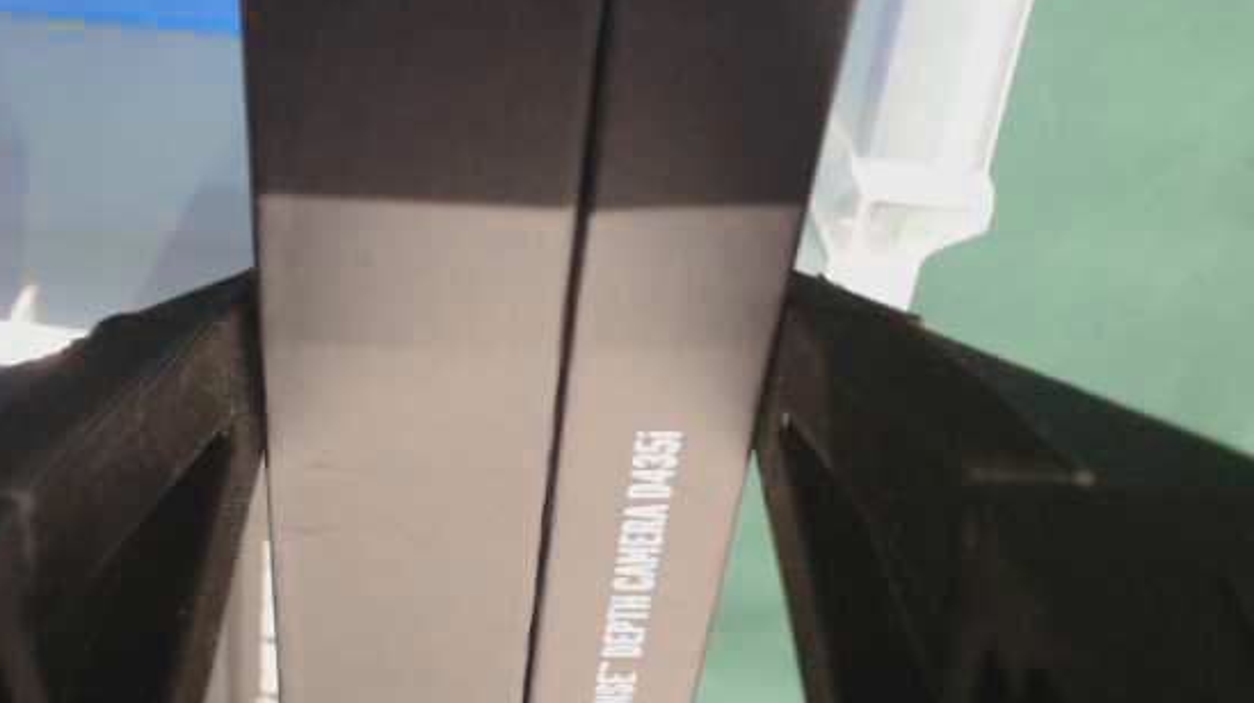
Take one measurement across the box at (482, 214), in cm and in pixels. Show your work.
True size ≈ 4.8 cm
Opposite edges: (254, 214), (802, 214)
Apparent size = 802 - 254 = 548 px
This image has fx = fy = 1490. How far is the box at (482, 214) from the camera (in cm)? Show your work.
Depth = focal length × true size / apparent size = 1490 × 4.8 / 548 = 13.1 cm
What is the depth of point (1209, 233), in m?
0.469
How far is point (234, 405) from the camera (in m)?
0.138
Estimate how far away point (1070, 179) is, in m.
0.463
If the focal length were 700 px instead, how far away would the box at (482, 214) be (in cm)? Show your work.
Depth = focal length × true size / apparent size = 700 × 4.8 / 548 = 6.1 cm
